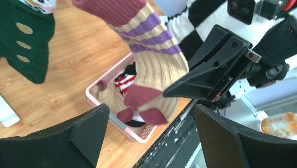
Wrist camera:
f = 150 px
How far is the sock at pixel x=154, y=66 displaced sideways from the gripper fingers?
right: 0.004 m
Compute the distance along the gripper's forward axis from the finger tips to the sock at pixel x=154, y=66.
0.067 m
